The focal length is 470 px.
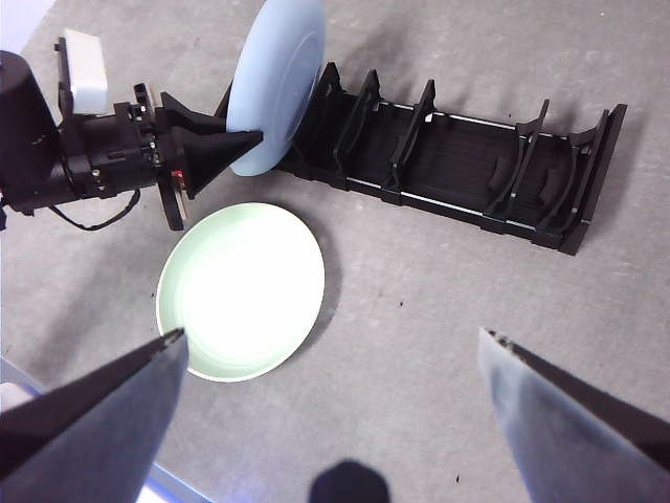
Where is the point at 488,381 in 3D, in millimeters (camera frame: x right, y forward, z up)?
(41, 133, -37)

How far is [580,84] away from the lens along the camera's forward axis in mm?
511

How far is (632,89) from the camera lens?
1.619 feet

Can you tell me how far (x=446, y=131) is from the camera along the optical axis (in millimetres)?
529

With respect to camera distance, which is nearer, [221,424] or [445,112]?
[221,424]

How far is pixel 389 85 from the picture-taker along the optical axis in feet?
1.897

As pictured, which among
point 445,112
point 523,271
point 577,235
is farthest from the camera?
point 445,112

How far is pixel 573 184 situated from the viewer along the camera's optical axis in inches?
17.55

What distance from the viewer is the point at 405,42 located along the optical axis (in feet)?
1.948

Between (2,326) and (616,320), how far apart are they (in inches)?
28.12

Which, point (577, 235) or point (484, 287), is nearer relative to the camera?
point (577, 235)

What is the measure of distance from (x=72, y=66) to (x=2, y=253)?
427 millimetres

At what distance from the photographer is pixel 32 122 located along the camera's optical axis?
1.107ft

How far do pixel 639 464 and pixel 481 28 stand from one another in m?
0.588

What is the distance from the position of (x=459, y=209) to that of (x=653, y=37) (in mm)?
286

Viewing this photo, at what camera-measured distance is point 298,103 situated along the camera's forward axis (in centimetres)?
46.9

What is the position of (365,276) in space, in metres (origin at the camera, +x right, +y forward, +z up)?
(0.024, 0.507, -0.028)

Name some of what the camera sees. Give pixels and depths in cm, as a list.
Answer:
- plate rack (471,158): 51.1 cm
- green plate (241,288): 54.2 cm
